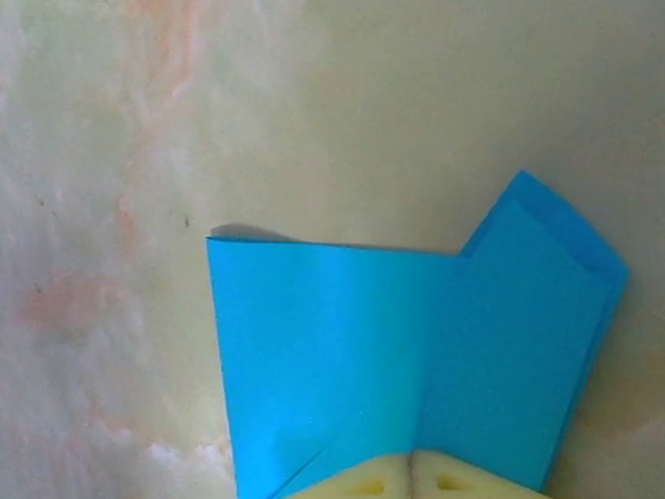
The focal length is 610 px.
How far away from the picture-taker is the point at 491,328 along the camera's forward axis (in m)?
0.08

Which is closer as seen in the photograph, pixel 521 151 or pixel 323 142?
pixel 521 151

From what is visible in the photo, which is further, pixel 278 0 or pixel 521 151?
pixel 278 0

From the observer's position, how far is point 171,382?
0.15 m

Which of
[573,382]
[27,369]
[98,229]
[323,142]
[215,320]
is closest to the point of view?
[573,382]

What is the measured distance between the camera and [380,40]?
8.4cm

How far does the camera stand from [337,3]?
88 mm

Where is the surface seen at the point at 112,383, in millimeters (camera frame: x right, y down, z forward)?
(-59, 36, 172)

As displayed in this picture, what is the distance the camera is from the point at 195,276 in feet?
0.43

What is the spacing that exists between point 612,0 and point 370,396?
6.6 centimetres

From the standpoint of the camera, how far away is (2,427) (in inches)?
10.07

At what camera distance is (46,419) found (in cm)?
21.7

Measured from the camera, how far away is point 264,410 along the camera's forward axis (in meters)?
0.12

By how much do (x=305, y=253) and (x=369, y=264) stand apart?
0.01 metres

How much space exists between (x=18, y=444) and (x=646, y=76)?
0.26m

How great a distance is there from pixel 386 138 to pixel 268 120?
1.02 inches

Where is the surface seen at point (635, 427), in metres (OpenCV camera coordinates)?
(0.036, 0.021, 0.068)

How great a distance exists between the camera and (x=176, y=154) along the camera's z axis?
126mm

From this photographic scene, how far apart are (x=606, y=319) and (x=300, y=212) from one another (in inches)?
2.09

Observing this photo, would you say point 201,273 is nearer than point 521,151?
No

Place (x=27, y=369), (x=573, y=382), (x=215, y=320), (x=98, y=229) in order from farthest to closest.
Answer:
1. (x=27, y=369)
2. (x=98, y=229)
3. (x=215, y=320)
4. (x=573, y=382)

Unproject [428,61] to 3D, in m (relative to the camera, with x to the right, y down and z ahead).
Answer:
(0.013, -0.025, 0.079)

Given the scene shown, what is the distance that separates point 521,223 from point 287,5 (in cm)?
5.1
